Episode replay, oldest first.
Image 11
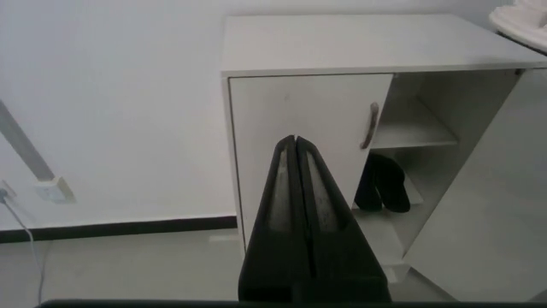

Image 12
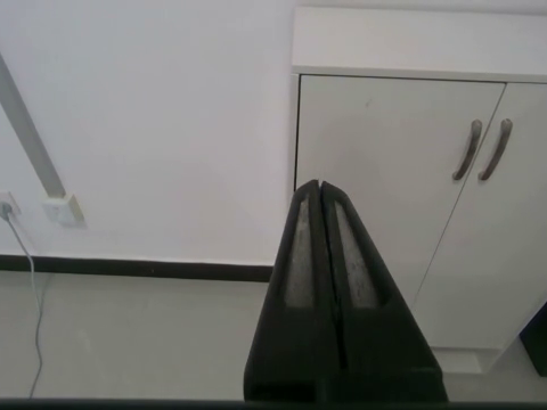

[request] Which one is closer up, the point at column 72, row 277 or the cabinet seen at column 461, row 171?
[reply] cabinet seen at column 461, row 171
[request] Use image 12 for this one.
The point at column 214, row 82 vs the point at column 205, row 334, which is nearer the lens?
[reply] point at column 214, row 82
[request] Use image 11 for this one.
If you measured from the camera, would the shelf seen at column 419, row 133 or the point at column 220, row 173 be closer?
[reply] shelf seen at column 419, row 133
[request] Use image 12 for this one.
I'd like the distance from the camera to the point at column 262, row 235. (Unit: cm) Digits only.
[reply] 106.6
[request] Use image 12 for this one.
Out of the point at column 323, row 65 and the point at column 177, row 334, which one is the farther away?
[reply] point at column 177, row 334
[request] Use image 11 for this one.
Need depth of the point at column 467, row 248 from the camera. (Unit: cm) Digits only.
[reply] 71.1
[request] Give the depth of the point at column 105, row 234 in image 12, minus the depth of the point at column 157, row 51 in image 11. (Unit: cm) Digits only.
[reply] 43.3
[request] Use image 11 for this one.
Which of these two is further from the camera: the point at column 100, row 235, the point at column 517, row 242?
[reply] point at column 100, row 235
